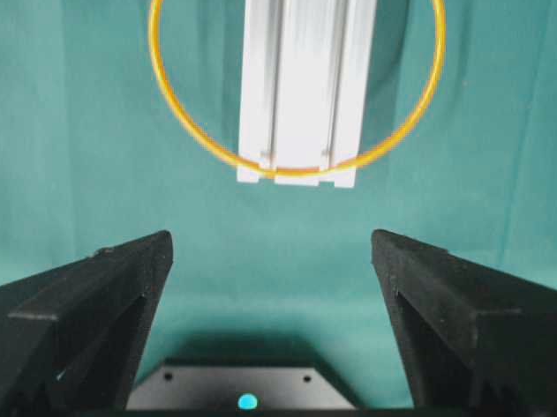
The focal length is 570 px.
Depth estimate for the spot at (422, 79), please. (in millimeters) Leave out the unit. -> 311
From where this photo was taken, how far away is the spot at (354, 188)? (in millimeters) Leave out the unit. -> 332
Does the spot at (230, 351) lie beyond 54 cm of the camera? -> no
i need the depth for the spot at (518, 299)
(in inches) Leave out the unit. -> 3.6
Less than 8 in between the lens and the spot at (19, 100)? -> no
